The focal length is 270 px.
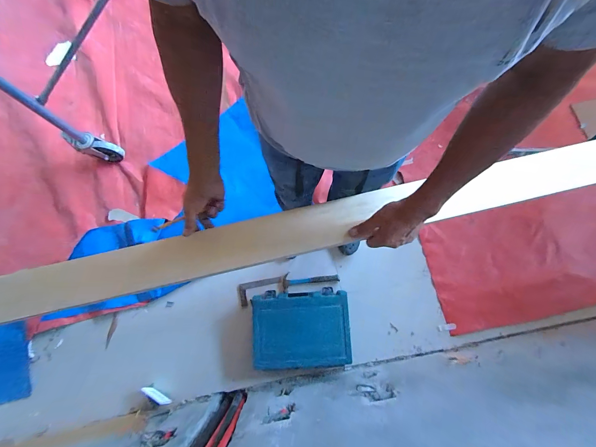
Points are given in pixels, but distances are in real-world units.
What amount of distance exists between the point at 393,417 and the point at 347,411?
0.484 ft

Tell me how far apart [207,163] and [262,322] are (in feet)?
2.725

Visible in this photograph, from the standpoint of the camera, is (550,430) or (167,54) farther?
(550,430)

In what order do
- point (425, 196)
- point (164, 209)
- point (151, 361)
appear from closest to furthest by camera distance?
1. point (425, 196)
2. point (151, 361)
3. point (164, 209)

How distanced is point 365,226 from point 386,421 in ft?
1.934

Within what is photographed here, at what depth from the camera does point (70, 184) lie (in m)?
1.436

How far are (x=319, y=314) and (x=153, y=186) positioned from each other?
1.028 m

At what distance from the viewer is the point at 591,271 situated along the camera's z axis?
4.160 ft

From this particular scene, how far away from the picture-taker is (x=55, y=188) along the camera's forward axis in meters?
1.383

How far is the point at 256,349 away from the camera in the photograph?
109.2 centimetres

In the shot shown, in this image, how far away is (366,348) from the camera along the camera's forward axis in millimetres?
1192

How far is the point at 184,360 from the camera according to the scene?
1218 millimetres

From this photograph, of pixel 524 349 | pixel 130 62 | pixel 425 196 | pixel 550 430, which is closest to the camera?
pixel 425 196

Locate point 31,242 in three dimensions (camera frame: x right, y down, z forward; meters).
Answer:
(-1.444, 0.101, 1.454)

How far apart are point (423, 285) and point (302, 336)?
610 millimetres

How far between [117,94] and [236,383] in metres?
1.639

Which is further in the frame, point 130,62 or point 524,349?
point 130,62

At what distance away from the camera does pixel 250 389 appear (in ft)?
3.764

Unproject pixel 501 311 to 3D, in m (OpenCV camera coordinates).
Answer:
(0.939, 0.407, 1.239)

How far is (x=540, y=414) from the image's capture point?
679 millimetres

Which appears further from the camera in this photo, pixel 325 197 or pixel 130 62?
pixel 130 62

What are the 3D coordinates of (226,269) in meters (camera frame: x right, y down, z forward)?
(-0.150, 0.096, 0.558)

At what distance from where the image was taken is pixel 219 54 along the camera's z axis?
420mm
